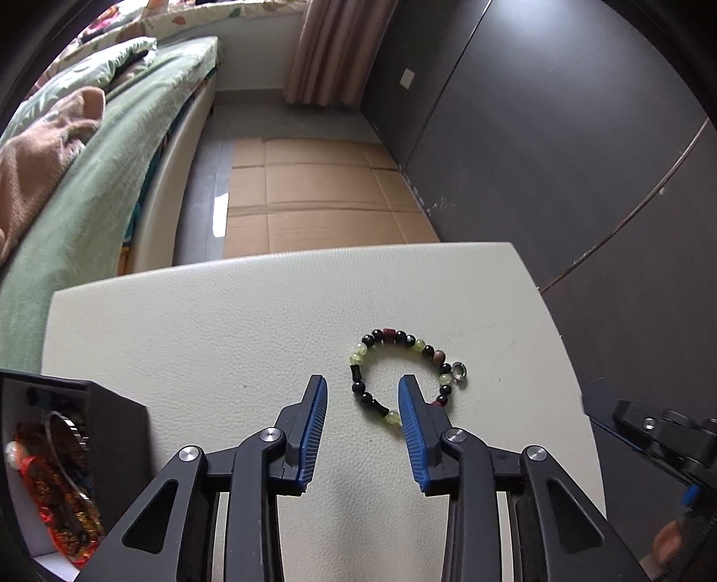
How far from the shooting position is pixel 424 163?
88.0cm

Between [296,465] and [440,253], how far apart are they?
0.198m

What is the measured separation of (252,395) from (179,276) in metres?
0.092

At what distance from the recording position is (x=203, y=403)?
12.4 cm

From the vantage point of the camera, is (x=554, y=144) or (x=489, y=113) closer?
(x=554, y=144)

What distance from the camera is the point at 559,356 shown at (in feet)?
0.675

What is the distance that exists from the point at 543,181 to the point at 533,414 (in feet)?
1.854

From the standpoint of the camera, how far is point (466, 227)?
755 mm

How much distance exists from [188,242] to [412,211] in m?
0.734

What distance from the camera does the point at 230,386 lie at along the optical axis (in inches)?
5.22

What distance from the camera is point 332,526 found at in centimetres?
11.2

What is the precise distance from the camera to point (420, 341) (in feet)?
0.561

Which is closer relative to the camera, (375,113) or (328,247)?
(328,247)

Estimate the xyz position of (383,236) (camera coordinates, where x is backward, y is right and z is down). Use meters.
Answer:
(-0.822, 0.070, -0.229)

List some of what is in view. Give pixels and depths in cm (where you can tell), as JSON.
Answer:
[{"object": "cream leather-textured counter", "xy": [224, 340], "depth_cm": 14.3}, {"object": "green-sheeted bed", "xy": [112, 188]}, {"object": "dark-and-green beaded bracelet", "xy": [403, 372]}]

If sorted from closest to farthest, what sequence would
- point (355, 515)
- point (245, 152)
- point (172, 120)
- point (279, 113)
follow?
point (355, 515)
point (172, 120)
point (245, 152)
point (279, 113)

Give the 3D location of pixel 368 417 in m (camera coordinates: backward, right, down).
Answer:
(-0.146, 0.004, 0.059)

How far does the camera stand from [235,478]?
0.171 feet
